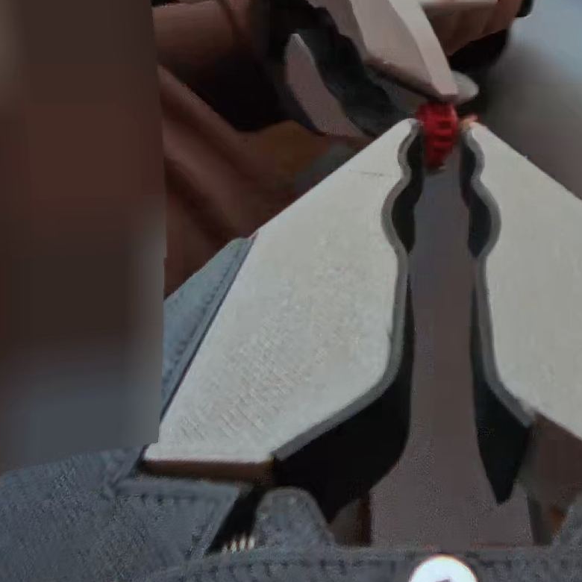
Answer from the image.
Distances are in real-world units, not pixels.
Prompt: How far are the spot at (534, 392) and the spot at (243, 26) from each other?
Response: About 43.2 cm, straight-line.

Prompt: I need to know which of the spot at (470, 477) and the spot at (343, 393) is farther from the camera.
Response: The spot at (470, 477) is further.

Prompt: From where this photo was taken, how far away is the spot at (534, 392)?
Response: 7.0 cm from the camera.

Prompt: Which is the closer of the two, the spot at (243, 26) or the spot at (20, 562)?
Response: The spot at (20, 562).

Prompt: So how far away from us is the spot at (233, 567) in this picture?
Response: Its depth is about 5.9 cm.

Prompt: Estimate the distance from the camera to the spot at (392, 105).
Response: 17.7 cm, roughly.

